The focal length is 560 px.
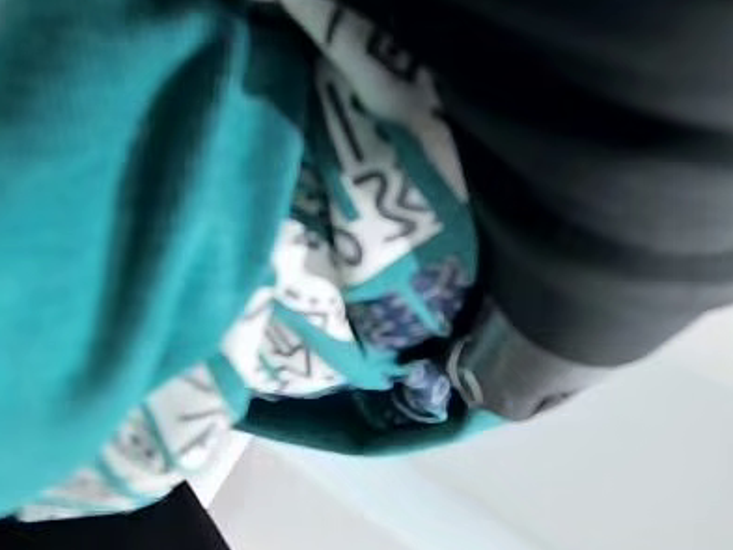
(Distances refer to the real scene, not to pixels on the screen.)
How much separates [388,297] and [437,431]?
44mm

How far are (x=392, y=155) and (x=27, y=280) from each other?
48 millimetres

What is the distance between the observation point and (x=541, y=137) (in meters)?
0.069

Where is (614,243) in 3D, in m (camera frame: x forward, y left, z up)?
(0.074, -0.033, 0.004)

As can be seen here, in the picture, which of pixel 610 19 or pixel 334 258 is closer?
pixel 610 19

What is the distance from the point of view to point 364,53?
74 mm

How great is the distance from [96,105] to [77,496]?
65mm

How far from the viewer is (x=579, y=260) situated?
0.076 metres

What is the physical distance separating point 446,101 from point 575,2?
0.79 inches

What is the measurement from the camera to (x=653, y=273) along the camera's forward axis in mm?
74

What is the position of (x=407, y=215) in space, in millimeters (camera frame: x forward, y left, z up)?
(77, -6, 8)

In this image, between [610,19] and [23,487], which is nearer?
[610,19]

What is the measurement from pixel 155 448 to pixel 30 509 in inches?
1.05

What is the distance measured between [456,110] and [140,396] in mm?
58

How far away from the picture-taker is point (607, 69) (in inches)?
2.43

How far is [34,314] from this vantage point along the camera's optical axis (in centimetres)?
7.1

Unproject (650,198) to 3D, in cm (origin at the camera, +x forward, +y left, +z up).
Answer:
(6.7, -3.4, 0.9)

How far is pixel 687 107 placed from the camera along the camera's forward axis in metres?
0.061

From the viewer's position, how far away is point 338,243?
7.9 centimetres

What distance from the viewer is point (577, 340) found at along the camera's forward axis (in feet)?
0.272
